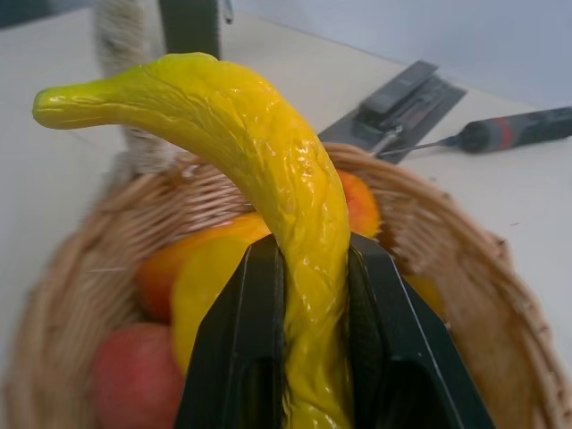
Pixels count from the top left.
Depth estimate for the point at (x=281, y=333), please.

roughly 2.4 inches

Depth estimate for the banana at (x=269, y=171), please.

roughly 3.3 inches

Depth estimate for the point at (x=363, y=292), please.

roughly 2.7 inches

